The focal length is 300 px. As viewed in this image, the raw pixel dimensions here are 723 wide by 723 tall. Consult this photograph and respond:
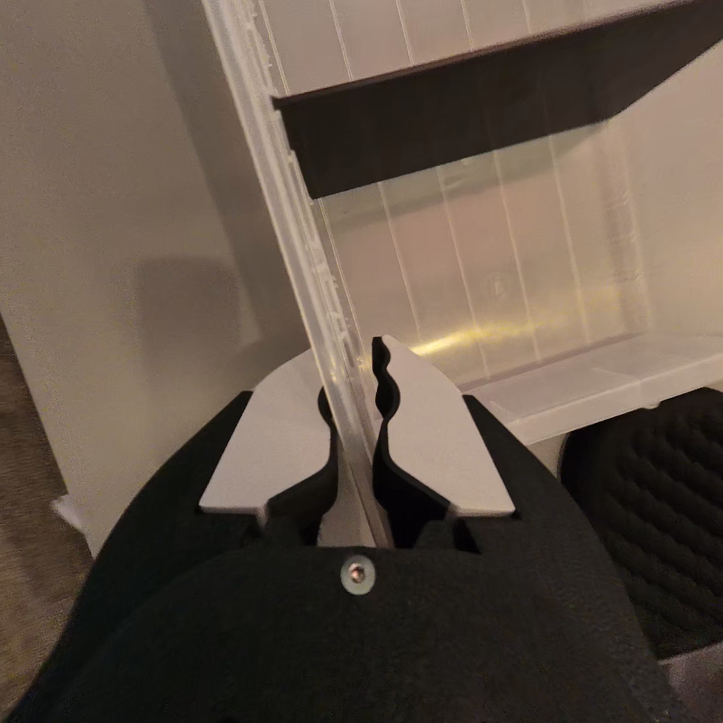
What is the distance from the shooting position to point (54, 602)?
0.92 m

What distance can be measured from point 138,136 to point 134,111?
0.038ft

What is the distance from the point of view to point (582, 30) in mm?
99

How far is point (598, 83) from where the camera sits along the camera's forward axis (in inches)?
5.28

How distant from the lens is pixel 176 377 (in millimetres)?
172

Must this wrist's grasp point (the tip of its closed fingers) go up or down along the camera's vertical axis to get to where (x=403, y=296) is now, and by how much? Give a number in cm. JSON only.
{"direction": "up", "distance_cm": 3.0}

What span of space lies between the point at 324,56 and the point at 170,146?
0.09 meters

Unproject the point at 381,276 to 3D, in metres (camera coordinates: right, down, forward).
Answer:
(0.012, -0.049, 0.176)

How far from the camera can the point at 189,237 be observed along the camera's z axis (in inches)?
6.47

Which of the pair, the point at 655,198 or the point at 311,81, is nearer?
the point at 311,81

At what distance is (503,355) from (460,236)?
0.08 meters

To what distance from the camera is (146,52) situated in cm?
15.2

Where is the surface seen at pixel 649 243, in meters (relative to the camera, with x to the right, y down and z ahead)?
(0.180, -0.073, 0.189)

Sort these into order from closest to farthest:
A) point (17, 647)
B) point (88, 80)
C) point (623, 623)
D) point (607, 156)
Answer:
point (623, 623) < point (88, 80) < point (607, 156) < point (17, 647)

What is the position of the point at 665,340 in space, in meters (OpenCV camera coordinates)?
(0.191, -0.013, 0.191)

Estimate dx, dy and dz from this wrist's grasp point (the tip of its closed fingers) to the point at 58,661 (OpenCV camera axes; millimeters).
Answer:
(-42, 51, -101)

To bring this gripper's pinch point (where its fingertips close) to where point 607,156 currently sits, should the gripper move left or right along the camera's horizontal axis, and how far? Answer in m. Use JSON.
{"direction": "right", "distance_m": 0.148}

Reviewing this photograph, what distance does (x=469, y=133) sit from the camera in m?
0.15

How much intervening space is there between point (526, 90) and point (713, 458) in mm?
237

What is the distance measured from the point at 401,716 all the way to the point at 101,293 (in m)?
0.21

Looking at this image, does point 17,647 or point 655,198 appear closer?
point 655,198

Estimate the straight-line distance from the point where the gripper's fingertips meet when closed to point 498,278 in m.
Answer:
0.10

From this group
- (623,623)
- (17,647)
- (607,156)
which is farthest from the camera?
(17,647)

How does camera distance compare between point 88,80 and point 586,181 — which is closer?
point 88,80

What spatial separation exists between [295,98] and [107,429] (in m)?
0.19

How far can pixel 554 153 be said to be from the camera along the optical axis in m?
0.18

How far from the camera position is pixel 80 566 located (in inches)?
35.81
